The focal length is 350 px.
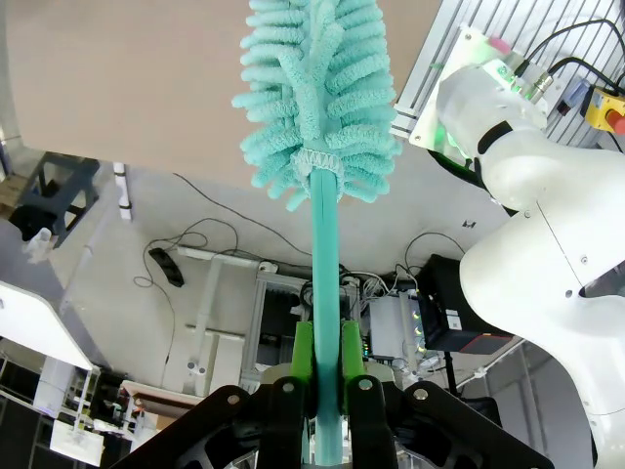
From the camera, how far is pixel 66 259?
2.179 metres

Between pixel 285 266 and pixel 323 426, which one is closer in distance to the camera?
pixel 323 426

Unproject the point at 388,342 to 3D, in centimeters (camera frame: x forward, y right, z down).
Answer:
(197.9, 41.3, 58.9)

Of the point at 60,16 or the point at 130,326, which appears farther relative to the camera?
the point at 130,326

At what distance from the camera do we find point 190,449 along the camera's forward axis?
7.7 centimetres

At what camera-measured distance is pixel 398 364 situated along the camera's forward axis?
6.495ft

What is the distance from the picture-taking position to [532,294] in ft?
0.998

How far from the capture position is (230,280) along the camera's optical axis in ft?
7.203

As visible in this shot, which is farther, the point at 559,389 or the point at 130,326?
the point at 130,326

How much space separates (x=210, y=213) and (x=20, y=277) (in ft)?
6.705

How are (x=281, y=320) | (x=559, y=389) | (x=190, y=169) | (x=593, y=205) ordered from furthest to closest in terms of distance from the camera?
(x=559, y=389) > (x=281, y=320) > (x=190, y=169) > (x=593, y=205)

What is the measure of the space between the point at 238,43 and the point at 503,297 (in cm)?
41.8

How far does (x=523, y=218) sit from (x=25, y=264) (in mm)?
3089

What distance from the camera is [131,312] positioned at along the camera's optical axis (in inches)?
104.60

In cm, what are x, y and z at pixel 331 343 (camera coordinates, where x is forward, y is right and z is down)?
(12.1, 0.5, 3.6)

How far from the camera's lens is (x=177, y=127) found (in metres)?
0.462

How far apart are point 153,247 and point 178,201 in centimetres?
46.1

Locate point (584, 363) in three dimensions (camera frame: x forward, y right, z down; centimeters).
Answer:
(27.3, 27.4, 12.6)

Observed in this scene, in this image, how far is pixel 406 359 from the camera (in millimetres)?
1920

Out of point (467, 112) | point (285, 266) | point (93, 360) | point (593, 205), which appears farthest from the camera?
point (93, 360)

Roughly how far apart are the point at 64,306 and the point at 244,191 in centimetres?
99.0

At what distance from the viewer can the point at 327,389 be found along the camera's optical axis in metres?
0.118

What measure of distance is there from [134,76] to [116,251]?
2009 millimetres
